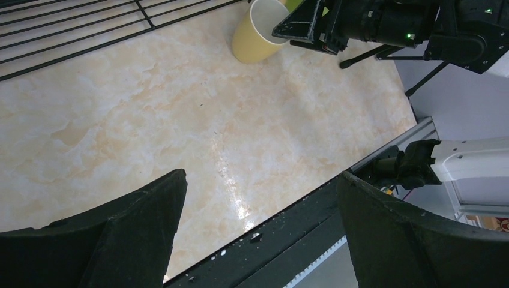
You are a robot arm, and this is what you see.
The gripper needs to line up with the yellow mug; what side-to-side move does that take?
left 0.6 centimeters

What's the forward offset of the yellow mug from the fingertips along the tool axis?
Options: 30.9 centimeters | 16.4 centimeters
30.9 centimeters

